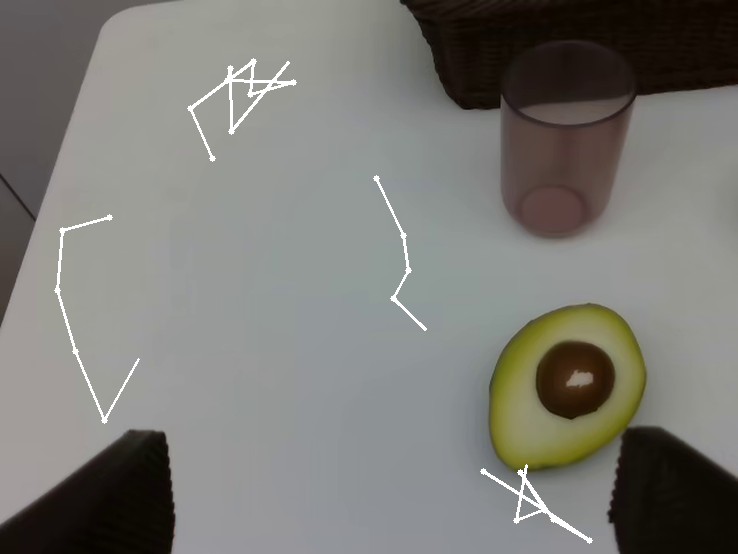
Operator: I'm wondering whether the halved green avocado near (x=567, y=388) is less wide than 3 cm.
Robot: no
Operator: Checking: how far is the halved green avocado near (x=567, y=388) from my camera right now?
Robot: about 28.9 cm
